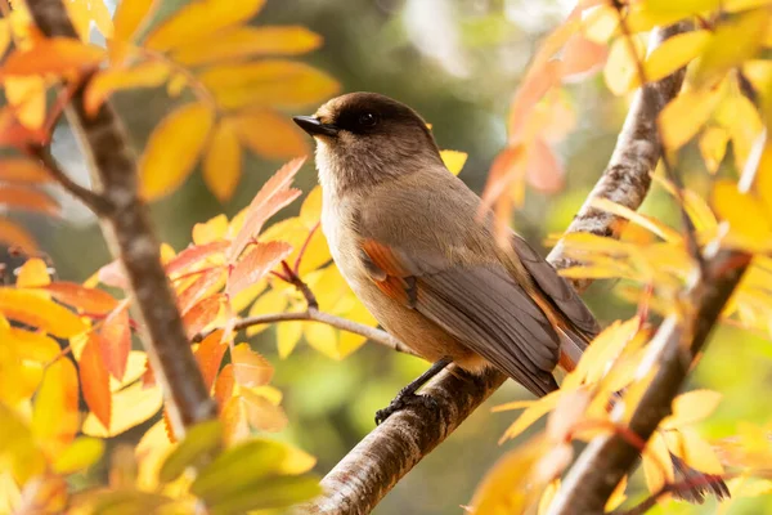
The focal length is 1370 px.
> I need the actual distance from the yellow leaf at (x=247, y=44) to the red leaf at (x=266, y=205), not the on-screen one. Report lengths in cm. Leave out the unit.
18.2
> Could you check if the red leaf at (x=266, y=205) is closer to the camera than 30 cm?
No.
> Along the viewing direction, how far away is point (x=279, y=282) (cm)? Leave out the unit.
70.7
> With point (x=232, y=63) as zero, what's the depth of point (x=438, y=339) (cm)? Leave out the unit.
37.8
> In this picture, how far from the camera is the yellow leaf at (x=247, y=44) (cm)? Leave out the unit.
42.7
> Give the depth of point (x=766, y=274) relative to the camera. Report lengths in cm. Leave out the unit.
47.4
